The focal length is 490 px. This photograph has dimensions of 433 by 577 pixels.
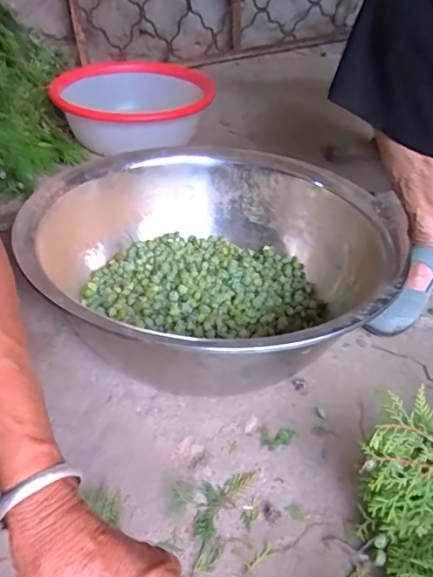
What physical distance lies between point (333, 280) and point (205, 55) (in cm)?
127.3

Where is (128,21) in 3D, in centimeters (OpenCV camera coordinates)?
(-26.4, -79.7, 147.1)

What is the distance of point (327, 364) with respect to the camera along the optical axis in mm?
629

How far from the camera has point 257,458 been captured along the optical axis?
1.668 ft

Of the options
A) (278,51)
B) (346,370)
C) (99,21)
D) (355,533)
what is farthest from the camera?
(278,51)

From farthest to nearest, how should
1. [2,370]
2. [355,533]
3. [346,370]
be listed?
[346,370]
[355,533]
[2,370]

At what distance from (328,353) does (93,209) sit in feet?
1.268

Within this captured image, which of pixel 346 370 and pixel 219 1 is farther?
pixel 219 1

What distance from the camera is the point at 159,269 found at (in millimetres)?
720

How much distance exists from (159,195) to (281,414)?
0.400 meters

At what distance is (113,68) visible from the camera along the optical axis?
1.340 metres

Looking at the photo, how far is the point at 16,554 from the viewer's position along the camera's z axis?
239 mm

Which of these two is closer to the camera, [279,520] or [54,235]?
[279,520]

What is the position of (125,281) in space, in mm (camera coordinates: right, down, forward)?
(-132, -10, 699)

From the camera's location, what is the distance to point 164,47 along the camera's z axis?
1569 millimetres

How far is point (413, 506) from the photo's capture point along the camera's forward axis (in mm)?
404

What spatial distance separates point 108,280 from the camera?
70.2 cm

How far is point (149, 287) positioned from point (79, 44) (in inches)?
41.35

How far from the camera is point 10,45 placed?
1128 mm

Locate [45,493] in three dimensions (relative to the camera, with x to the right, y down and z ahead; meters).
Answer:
(-0.090, 0.109, 0.248)

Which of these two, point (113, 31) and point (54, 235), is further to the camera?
point (113, 31)

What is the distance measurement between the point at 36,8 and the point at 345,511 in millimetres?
1537

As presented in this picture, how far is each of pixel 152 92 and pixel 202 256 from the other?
2.248 feet
